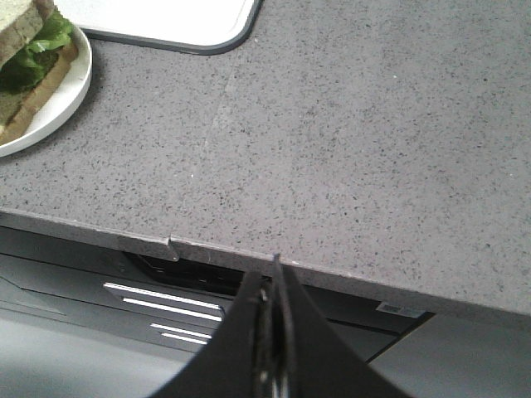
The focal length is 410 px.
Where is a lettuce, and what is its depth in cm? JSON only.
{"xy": [22, 72], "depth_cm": 35.4}
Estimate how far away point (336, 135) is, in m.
0.353
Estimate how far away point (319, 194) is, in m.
0.323
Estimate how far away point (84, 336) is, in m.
1.133
